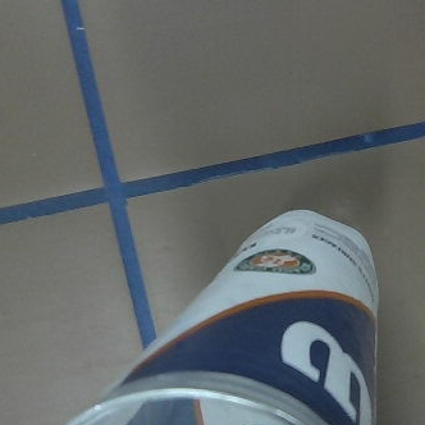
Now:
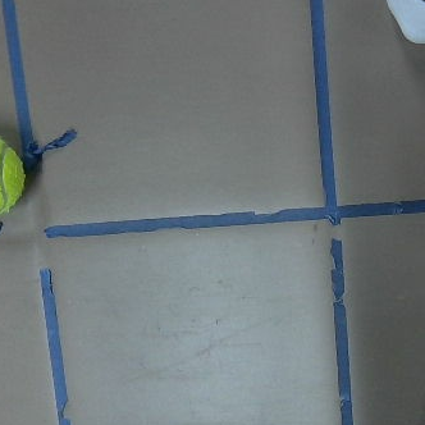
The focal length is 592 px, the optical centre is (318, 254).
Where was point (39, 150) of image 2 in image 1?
out of view
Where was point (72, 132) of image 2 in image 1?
out of view
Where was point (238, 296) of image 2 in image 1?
out of view
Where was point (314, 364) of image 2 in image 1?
out of view
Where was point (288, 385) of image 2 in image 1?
out of view
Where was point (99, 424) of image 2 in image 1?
out of view
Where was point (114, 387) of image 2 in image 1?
out of view
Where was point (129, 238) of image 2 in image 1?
out of view
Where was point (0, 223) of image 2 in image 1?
out of view
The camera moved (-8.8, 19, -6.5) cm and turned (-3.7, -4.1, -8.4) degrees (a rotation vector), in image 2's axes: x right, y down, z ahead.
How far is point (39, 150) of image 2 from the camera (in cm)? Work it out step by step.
Same point in image 1: out of view, so can't triangulate
Estimated depth ≈ 47.3 cm
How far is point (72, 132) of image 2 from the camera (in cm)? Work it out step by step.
Same point in image 1: out of view, so can't triangulate
Estimated depth ≈ 47.4 cm
